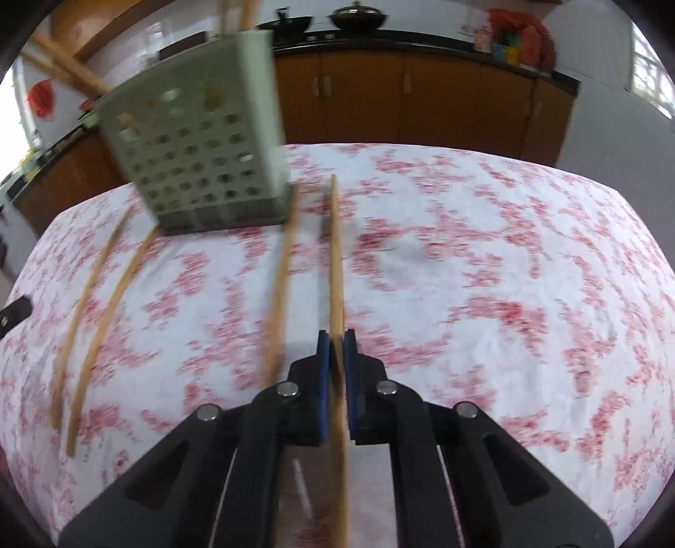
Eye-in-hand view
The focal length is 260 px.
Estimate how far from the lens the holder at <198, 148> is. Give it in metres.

Around 0.141 metres.

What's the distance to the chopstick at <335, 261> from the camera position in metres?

Around 0.168 metres.

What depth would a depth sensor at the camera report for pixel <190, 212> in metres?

Around 0.186 metres.

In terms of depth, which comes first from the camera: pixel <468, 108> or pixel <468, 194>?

Pixel <468, 194>.

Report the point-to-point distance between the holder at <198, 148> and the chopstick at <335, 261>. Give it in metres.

Around 0.123 metres.

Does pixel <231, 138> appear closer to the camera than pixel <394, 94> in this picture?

Yep.

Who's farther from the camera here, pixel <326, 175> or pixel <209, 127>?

Pixel <326, 175>.

